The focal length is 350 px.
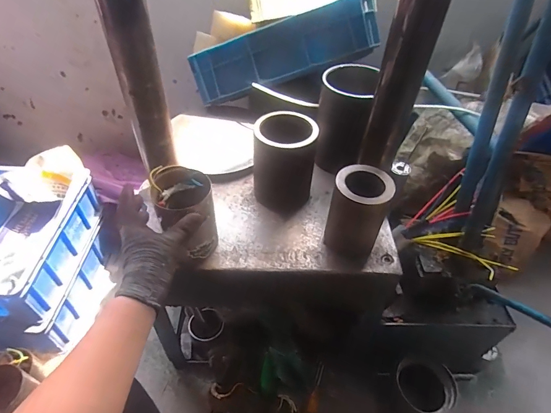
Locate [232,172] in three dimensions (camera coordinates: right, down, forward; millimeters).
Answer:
(-90, -70, 724)

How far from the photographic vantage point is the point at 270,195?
656 millimetres

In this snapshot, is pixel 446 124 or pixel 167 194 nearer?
pixel 167 194

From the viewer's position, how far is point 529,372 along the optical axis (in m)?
0.920

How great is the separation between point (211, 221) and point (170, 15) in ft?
2.428

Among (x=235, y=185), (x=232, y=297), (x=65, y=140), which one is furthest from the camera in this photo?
(x=65, y=140)

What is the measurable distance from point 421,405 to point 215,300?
510 millimetres

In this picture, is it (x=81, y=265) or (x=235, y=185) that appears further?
(x=81, y=265)

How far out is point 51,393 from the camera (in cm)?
34.4

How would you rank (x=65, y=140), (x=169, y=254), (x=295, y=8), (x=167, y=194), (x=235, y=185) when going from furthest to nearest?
(x=65, y=140), (x=295, y=8), (x=235, y=185), (x=167, y=194), (x=169, y=254)

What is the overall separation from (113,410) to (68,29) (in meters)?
1.104

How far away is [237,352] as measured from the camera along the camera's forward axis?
842 millimetres

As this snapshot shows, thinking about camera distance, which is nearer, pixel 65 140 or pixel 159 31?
pixel 159 31

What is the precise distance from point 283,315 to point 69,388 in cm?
58.9

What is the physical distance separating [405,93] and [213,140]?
1.451 feet

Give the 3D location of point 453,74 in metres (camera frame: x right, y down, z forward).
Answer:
(0.483, -0.360, 0.973)

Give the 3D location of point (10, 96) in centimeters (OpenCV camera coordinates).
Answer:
(-89.8, -37.1, 114.8)

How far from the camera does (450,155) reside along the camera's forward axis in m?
0.778

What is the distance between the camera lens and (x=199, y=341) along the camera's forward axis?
2.914 feet

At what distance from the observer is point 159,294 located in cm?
43.3

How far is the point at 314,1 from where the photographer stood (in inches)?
31.25

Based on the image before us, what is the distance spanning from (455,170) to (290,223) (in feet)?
1.309

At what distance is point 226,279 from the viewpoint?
2.925 feet
